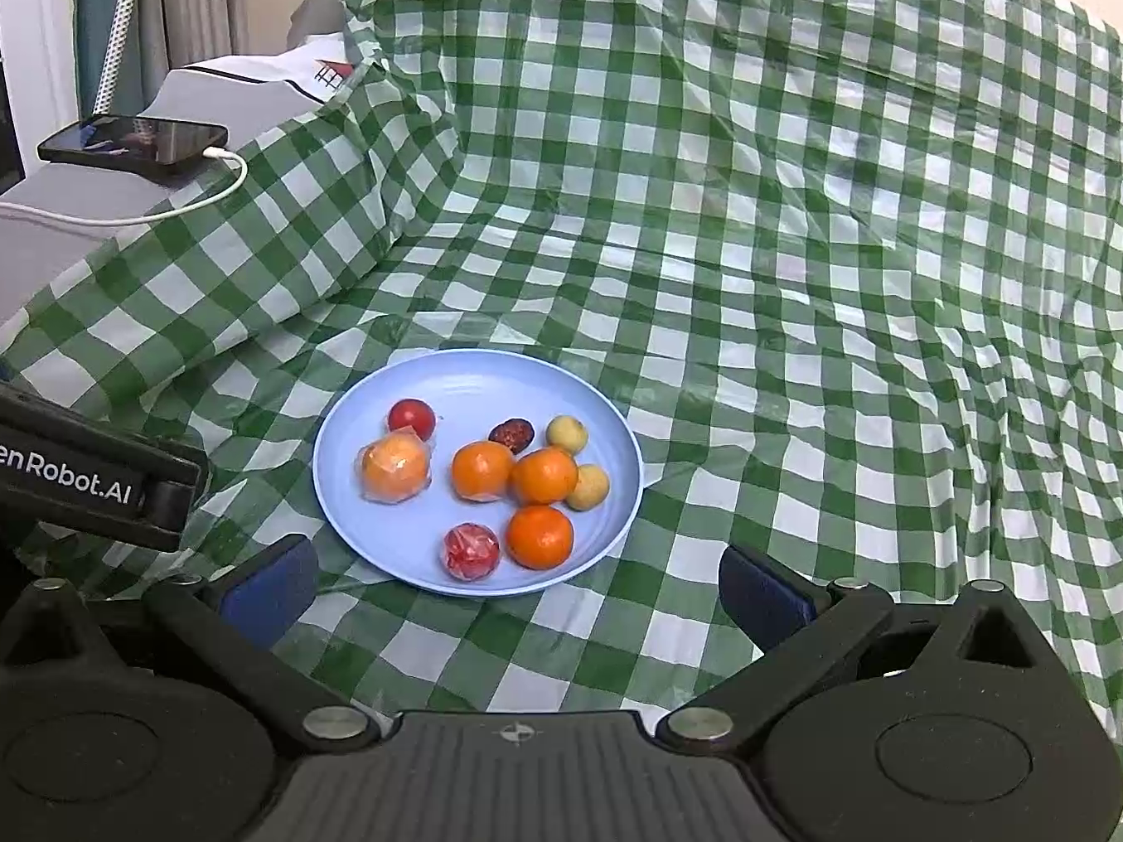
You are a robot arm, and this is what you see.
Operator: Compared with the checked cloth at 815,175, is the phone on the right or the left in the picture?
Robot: left
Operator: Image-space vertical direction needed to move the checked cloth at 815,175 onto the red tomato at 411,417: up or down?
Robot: down
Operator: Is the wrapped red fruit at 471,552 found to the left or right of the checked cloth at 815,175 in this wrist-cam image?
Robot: left
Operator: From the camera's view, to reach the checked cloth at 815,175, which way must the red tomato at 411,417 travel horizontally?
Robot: right
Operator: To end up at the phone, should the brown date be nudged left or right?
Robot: left
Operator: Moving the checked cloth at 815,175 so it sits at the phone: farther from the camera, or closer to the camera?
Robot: closer
